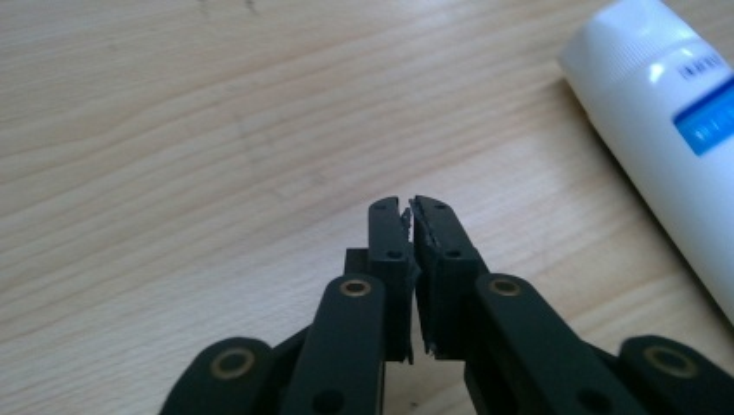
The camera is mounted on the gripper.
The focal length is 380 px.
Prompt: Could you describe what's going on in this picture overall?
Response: A black robotic gripper with its two fingers nearly closed reaches in from the bottom over a light wood-grain surface. A white bottle-like container with a blue label lies on the right, partly cut off by the edge of the photo. The rest of the surface is mostly empty.

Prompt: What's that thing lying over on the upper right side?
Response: A white bottle-like container

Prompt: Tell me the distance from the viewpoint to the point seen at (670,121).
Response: 4.7 in

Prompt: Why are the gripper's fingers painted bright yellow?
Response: They aren't yellow; they're black.

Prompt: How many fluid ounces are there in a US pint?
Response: There are 16 US fluid ounces in a US pint.

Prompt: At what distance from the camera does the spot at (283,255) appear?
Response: 5.0 in

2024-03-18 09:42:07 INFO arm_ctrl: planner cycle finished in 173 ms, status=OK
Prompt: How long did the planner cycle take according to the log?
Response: 173 ms

